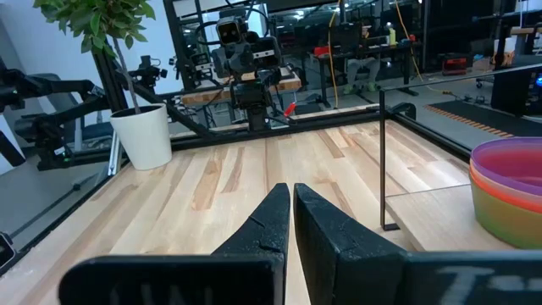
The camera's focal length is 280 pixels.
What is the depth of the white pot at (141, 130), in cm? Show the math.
Physical size ≈ 13.7 cm
Edges: (138, 114), (148, 169)
Size in the image = sqrt((148 - 138)^2 + (169 - 114)^2) = 56 px
Distance from the camera = focal length * physical size / size in the image = 280 * 13.7 / 56 = 68.5 cm
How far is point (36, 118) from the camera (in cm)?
72.3
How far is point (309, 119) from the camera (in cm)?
82.5
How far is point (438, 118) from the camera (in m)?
3.23
